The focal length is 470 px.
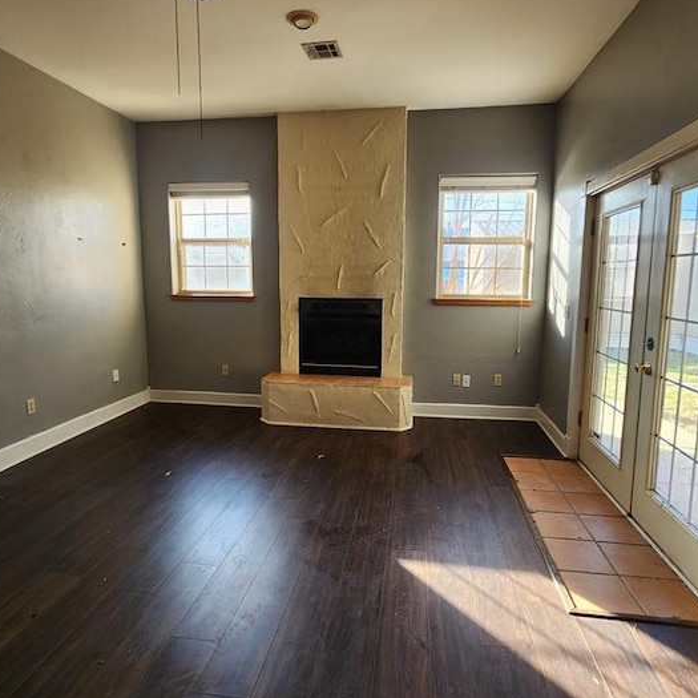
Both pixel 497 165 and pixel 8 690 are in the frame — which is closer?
pixel 8 690

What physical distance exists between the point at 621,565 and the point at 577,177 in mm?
2721

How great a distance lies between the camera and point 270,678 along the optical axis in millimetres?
1578

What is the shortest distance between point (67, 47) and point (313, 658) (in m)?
3.83

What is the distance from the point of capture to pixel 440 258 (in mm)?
4532

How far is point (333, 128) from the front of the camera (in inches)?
172

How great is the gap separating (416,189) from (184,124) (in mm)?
2405

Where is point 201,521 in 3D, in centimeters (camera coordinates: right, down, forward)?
(-82, 96, 260)

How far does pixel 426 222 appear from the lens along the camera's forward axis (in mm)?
4493

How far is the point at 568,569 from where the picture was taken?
2.23 metres

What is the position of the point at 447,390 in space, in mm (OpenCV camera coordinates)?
(963, 404, 4646)

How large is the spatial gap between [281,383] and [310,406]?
1.12 ft

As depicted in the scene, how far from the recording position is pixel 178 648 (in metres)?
1.70

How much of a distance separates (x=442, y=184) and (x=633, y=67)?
191 cm

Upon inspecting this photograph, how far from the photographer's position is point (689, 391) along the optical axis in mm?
2160

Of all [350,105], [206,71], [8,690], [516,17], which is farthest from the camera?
[350,105]

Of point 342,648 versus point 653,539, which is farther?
point 653,539

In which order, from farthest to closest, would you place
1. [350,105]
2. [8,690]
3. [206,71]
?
[350,105]
[206,71]
[8,690]

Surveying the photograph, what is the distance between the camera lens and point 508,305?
445 centimetres

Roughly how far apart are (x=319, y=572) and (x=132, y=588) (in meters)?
0.82

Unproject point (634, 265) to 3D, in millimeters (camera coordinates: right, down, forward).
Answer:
(1629, -478, 2725)

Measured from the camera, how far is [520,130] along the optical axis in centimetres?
428

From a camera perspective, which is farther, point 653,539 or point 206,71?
point 206,71
